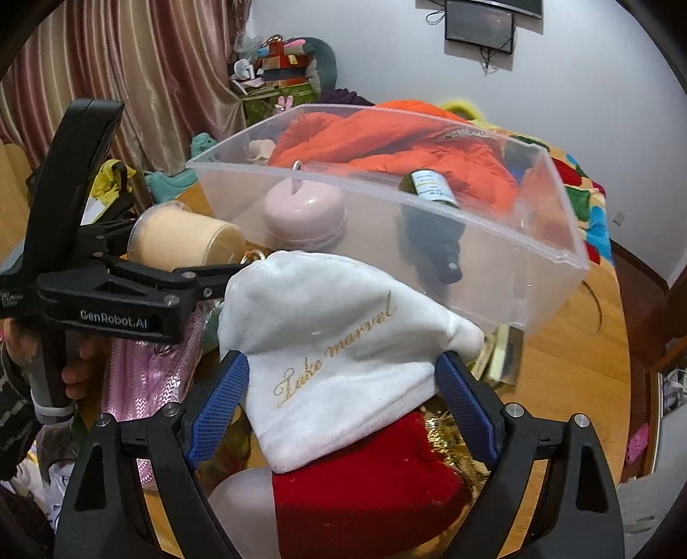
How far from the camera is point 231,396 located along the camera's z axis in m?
0.09

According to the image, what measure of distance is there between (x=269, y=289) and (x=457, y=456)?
114 mm

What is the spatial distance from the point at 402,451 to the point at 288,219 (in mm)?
143

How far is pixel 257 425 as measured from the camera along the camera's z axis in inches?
3.86

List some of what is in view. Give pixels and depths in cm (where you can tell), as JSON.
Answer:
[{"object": "white velvet pouch", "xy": [344, 344], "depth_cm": 10.5}, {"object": "jar", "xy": [180, 237], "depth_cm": 13.1}, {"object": "red pouch", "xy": [365, 495]}]

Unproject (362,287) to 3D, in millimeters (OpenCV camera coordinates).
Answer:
(9, 1, 101)

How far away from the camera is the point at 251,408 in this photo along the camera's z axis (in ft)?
0.33

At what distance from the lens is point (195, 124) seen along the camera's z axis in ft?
4.67

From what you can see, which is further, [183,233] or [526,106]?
[526,106]

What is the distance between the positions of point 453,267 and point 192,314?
134 millimetres

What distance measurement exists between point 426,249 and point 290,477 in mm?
119

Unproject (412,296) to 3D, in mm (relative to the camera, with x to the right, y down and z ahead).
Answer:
(30, 4, 103)

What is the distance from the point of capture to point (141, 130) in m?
1.10

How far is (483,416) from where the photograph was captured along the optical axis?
6.6 cm

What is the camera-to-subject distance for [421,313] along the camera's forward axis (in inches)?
3.96

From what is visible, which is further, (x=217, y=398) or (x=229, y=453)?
(x=229, y=453)

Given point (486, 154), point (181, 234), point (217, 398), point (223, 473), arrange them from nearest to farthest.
point (217, 398)
point (223, 473)
point (181, 234)
point (486, 154)

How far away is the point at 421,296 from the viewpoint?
10.4cm
